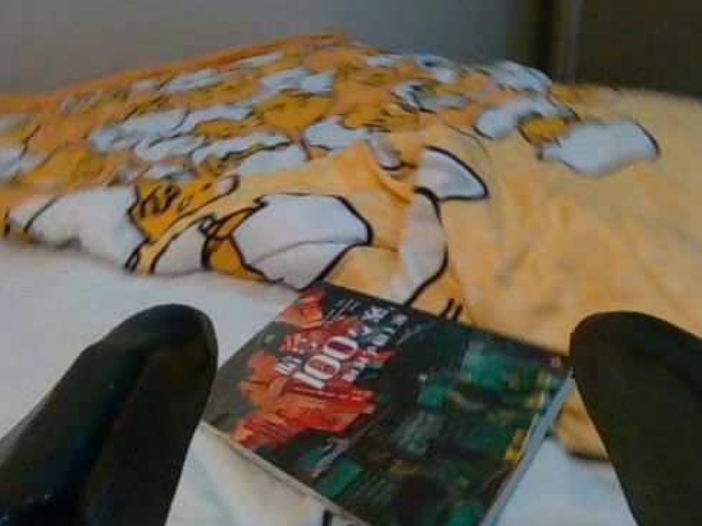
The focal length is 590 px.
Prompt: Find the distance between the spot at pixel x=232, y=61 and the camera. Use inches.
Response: Measured from the camera, the spot at pixel x=232, y=61 is 46.8 inches away.

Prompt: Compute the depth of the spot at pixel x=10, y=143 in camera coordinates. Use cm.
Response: From where the picture was taken, the spot at pixel x=10, y=143 is about 89.1 centimetres away.

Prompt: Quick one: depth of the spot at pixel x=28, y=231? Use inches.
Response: Seen from the camera, the spot at pixel x=28, y=231 lies at a depth of 23.4 inches.

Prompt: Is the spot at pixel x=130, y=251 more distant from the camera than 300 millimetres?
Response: Yes.

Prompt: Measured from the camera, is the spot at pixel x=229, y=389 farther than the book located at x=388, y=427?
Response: Yes.

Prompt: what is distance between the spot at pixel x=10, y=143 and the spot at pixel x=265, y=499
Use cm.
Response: Straight-line distance, the spot at pixel x=10, y=143 to the spot at pixel x=265, y=499: 81.7 centimetres.

